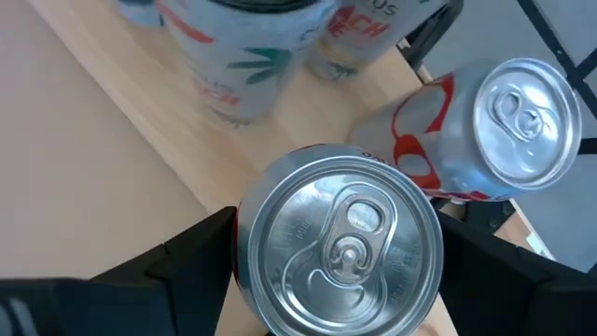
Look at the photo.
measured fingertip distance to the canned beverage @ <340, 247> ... 1 inch
